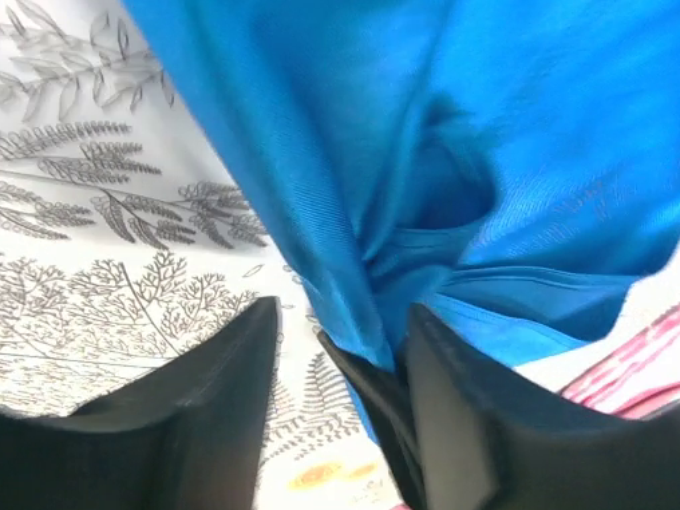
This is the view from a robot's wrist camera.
[request] closer one? the spot at (532, 340) / the spot at (327, 66)
[reply] The spot at (327, 66) is nearer the lens.
[request] I'd like the distance from the camera to the spot at (489, 83).
[reply] 138 mm, roughly.
[request] Give me the direct distance from the spot at (489, 83) to the spot at (327, 66).
[reply] roughly 47 mm
[request] Depth order question: does the spot at (102, 374) come after the spot at (317, 91) going away from the camera?
[reply] yes
